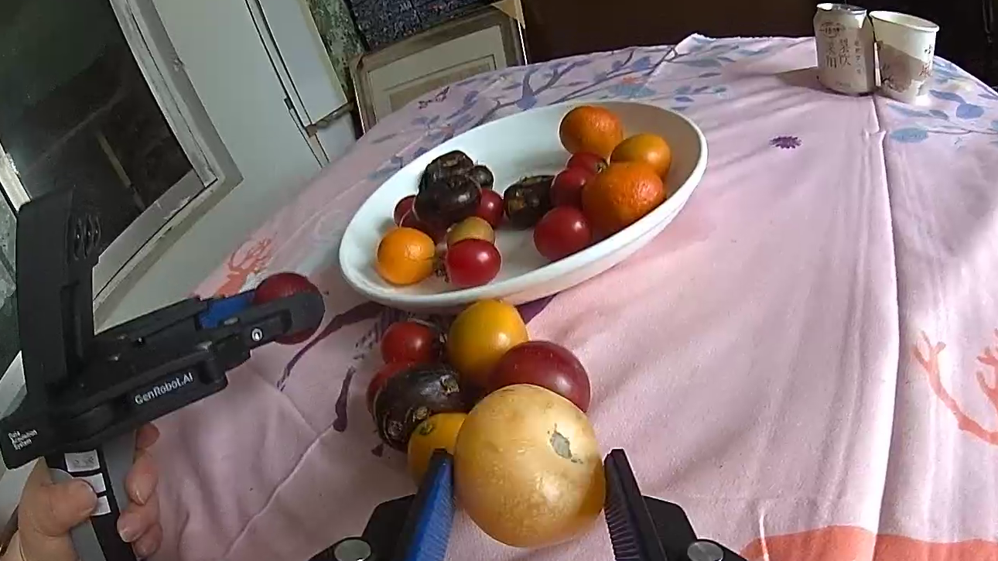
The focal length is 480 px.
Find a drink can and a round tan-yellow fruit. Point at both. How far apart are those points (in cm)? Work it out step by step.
Drink can: at (843, 26), depth ≈ 30.5 cm
Round tan-yellow fruit: at (529, 477), depth ≈ 10.9 cm
Offset across the image ≈ 44.7 cm
Depth offset = 30.5 - 10.9 = 19.6 cm
Distance = √(offset across the image² + depth offset²) = √(44.7² + 19.6²) = 48.8 cm
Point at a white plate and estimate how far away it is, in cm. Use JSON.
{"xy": [521, 145], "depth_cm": 39.1}
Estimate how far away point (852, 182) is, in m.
0.251
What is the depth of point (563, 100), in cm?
51.1
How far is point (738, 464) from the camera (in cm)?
15.8
